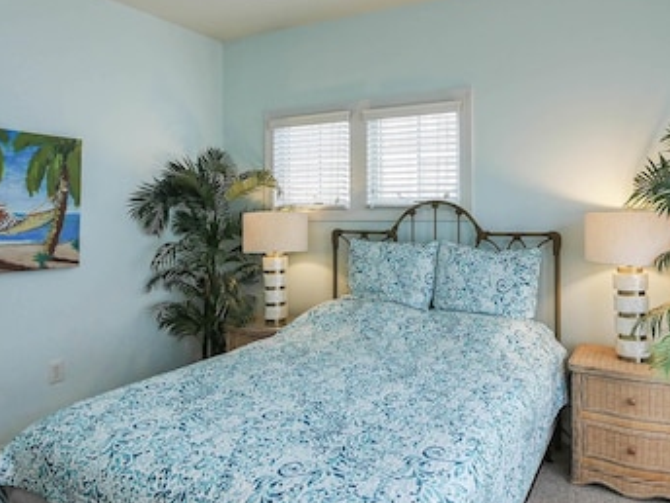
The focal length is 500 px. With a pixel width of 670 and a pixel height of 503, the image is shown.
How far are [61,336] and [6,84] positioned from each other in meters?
1.55

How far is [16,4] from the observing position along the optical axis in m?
3.09

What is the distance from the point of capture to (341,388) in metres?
2.09

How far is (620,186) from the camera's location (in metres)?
2.70

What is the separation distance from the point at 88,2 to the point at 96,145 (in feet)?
3.06

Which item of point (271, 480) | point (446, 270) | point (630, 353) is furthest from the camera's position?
point (446, 270)

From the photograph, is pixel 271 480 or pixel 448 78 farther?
pixel 448 78

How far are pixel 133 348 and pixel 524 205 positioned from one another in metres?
2.94

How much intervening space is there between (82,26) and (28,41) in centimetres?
38

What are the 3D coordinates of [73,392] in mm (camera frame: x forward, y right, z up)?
(3535, -1644, -890)

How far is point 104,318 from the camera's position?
3.68 m

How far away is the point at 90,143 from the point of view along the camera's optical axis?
3.53 metres

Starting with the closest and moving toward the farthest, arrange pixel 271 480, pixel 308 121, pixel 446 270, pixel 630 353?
pixel 271 480
pixel 630 353
pixel 446 270
pixel 308 121

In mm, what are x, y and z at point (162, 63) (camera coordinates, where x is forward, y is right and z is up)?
(3913, -1284, 1451)

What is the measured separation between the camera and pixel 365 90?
3.60 m

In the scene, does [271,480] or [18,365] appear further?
[18,365]

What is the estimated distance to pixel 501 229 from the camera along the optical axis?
10.2 feet

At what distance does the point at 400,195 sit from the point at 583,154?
125cm

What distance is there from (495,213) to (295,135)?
1749mm

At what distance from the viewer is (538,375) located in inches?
88.1

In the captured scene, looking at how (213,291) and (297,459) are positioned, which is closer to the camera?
(297,459)

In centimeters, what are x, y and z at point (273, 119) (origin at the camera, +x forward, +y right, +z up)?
(406, -47, 108)

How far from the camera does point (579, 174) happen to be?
283 cm
